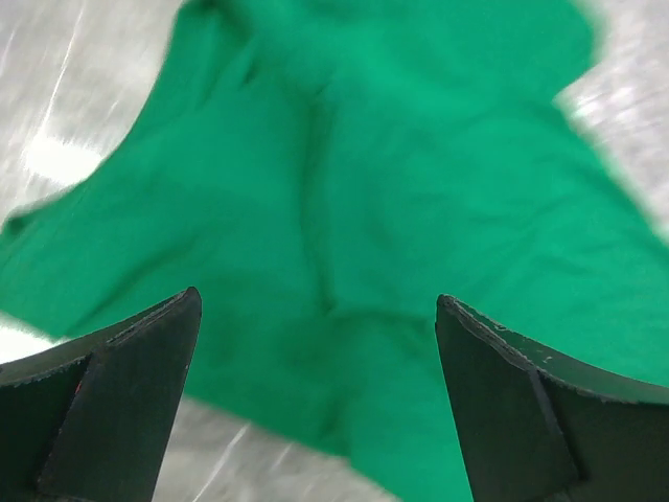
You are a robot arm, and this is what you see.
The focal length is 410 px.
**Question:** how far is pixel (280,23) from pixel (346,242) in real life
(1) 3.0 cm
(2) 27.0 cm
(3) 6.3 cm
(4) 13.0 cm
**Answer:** (4) 13.0 cm

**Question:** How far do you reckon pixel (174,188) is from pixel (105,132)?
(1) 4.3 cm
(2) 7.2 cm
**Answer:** (1) 4.3 cm

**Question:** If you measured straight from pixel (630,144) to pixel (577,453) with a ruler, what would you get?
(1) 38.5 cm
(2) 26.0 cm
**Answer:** (1) 38.5 cm

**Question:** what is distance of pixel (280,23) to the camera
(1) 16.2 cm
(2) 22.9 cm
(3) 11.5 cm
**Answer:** (2) 22.9 cm

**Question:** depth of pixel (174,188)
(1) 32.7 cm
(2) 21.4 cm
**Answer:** (2) 21.4 cm

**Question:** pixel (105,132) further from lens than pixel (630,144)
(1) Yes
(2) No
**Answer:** (2) No

